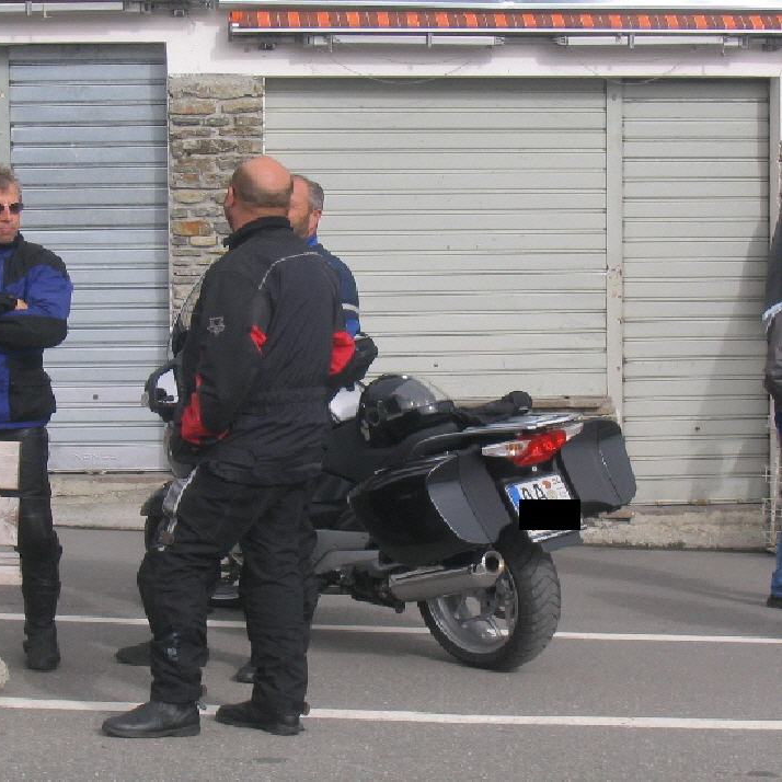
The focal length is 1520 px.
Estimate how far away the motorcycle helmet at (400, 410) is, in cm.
589.8
